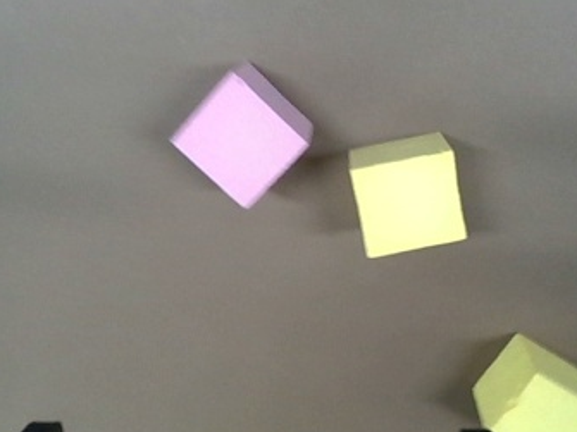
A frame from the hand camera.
1. If the yellow block at 403,178 were in the middle of the frame, which direction, left or right, would the camera turn to put the yellow foam cube at 541,405 there instead?
Right
2. Would the test x > width / 2 evaluate to true for the yellow block at 403,178?
Yes
3. A card covers exactly one half of the image, right or left. Which half must it be if the yellow foam cube at 541,405 is hidden?
Right
